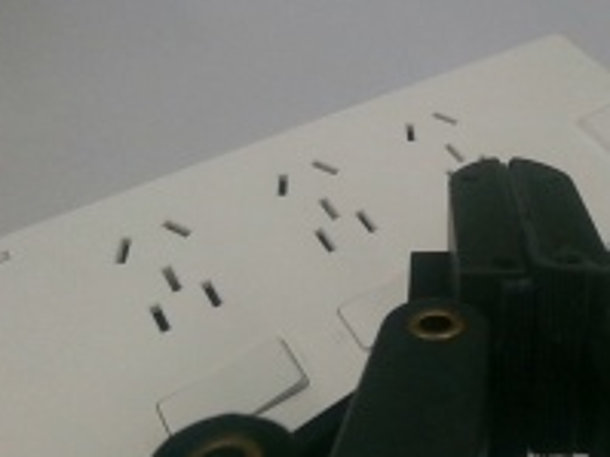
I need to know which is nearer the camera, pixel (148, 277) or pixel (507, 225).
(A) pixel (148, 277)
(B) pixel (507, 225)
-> B
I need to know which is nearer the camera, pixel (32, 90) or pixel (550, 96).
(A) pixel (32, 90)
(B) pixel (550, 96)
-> B
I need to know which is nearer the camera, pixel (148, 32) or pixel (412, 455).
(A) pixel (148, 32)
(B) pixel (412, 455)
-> B
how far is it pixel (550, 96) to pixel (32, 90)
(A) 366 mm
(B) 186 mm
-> B
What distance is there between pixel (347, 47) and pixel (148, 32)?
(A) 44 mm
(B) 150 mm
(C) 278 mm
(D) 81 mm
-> D
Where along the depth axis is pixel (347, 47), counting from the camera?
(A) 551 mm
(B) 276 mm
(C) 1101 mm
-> B
